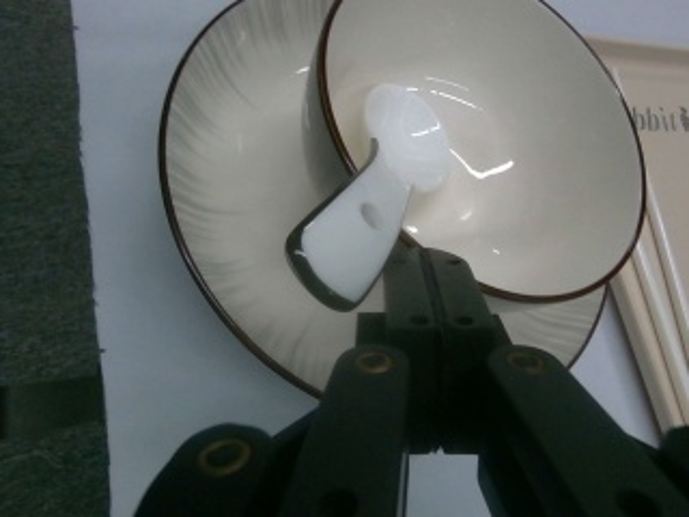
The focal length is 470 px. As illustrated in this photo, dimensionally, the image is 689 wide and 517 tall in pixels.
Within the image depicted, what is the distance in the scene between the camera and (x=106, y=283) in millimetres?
161

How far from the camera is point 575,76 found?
16.3 centimetres

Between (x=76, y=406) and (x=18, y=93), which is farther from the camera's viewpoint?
(x=18, y=93)

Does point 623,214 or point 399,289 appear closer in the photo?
point 399,289

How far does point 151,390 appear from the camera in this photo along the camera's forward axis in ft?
0.510

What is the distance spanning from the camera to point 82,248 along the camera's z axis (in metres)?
0.762

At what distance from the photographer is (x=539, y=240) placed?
168 millimetres

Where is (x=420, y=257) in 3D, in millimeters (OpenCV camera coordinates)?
(19, 0, 114)

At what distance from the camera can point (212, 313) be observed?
6.62 inches

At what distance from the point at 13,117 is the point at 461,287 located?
36.60 inches

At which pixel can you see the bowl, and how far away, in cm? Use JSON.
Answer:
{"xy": [522, 108], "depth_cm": 17.5}

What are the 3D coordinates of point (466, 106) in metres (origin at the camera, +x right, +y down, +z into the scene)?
(0.047, -0.059, 0.178)

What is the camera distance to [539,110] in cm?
17.2

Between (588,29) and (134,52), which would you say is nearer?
(134,52)

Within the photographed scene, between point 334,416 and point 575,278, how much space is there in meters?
0.112

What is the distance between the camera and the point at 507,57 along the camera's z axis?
169 mm

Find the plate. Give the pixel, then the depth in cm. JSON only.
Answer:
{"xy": [233, 214], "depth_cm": 17.0}

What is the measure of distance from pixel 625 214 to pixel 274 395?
0.438 ft

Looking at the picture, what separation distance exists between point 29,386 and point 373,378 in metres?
0.172
